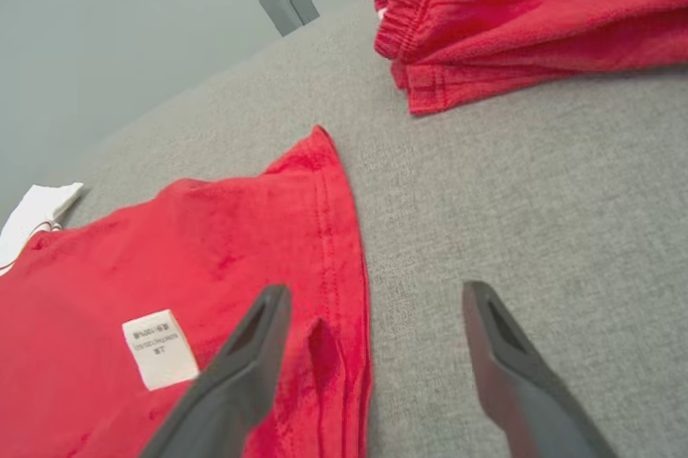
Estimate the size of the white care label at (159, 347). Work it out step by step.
Actual size ~ 3.1 cm
Edges: (146, 315), (174, 382)
Size in the image = sqrt((174 - 146)**2 + (382 - 315)**2) = 73 px
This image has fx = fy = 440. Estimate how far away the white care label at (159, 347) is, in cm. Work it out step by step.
Depth = focal length * actual size / size in the image = 440 * 3.1 / 73 = 18.7 cm
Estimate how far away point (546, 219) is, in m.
0.16
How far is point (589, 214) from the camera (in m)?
0.16
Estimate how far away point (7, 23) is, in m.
0.63
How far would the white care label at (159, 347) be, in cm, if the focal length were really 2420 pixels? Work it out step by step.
Depth = focal length * actual size / size in the image = 2420 * 3.1 / 73 = 102.8 cm
